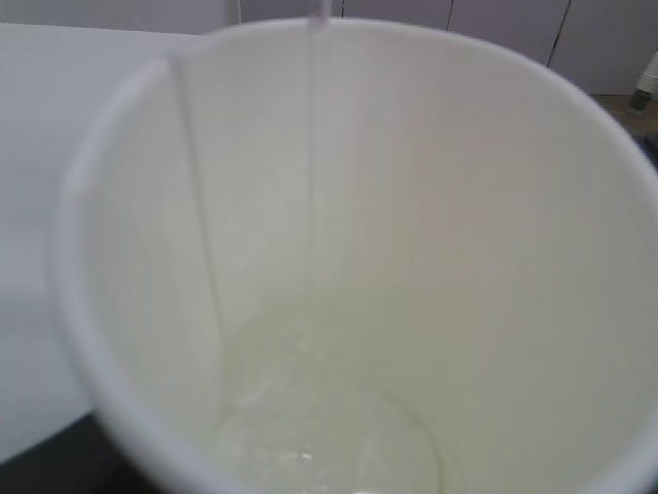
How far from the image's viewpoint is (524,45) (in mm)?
1645

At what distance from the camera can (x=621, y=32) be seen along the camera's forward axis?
1641mm

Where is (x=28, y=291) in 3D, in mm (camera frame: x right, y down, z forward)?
(-145, 30, 246)

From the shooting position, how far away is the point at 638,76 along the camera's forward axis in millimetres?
1765

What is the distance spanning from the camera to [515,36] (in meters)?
1.618

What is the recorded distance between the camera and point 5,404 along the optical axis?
20.2 cm

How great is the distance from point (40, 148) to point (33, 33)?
0.204m

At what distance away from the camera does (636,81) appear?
70.06 inches

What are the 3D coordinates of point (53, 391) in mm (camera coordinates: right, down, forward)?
(-112, 66, 208)

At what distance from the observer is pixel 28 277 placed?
0.253 metres

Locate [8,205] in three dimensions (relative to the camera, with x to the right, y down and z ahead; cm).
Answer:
(-18.4, -1.4, 29.3)

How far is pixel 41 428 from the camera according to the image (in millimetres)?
196

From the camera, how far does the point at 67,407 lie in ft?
0.666
